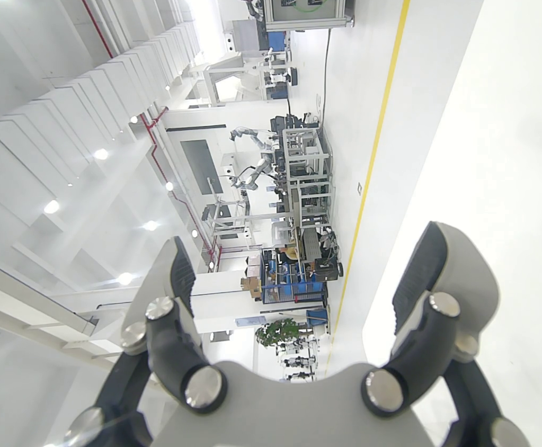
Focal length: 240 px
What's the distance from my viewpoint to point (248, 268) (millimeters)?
6091 millimeters, roughly.
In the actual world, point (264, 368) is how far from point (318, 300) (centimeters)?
Straight line: 320 centimeters.
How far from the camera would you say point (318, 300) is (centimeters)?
That's 573 centimeters.
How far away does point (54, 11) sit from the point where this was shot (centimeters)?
Roughly 419 centimeters.
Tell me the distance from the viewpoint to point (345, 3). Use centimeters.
Estimated at 238 centimeters.
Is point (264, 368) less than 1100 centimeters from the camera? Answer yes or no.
yes
